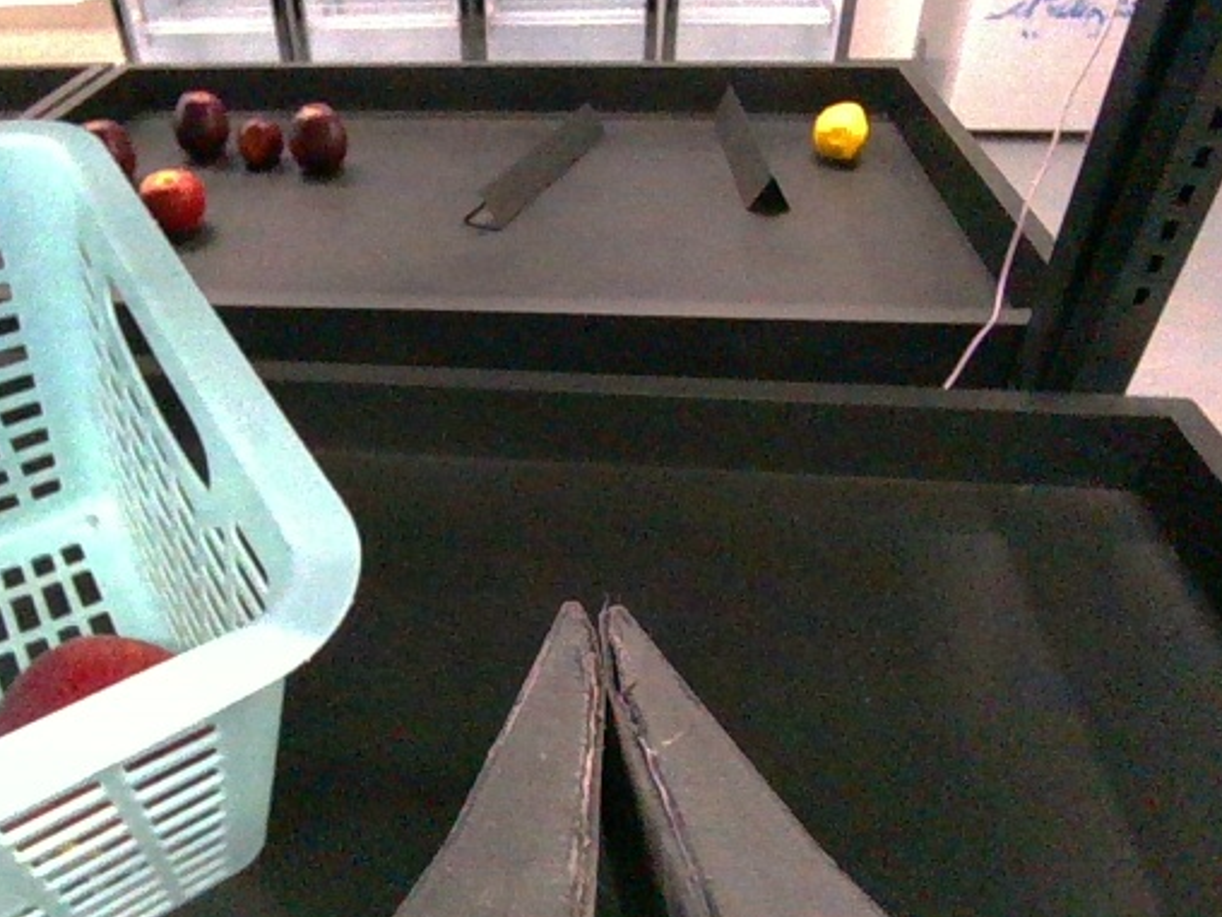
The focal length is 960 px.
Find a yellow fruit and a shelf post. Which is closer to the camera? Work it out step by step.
Yellow fruit: at (840, 131), depth ≈ 118.8 cm
Shelf post: at (1165, 104), depth ≈ 59.1 cm
Compare the depths: 59.1 < 118.8
Closer: shelf post
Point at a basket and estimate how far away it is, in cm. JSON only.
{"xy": [37, 318], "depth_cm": 41.4}
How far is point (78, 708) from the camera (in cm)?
19.7
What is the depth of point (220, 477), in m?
0.27
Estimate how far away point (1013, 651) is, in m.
0.58
